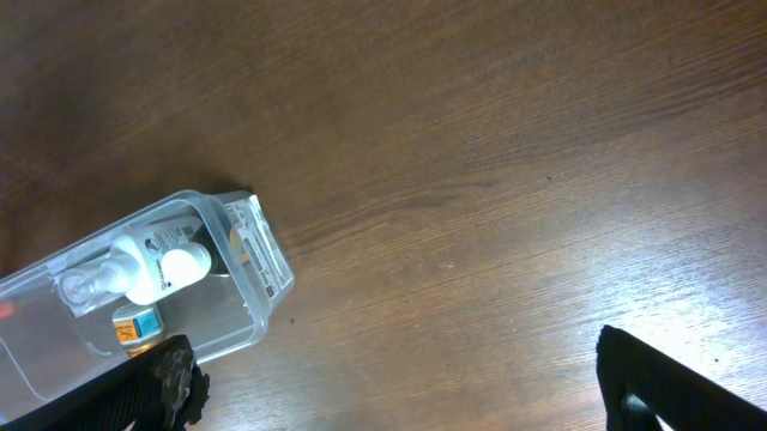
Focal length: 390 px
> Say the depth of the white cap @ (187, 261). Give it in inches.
11.2
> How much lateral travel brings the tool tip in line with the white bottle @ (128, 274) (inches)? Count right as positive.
-7.7
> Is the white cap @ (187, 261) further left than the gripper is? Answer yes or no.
yes
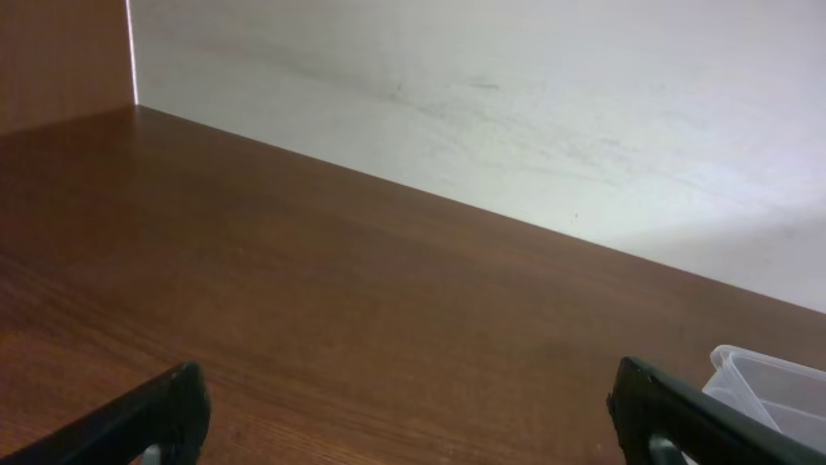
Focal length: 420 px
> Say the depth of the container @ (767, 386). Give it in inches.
11.2
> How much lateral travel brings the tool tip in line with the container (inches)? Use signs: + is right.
9.5
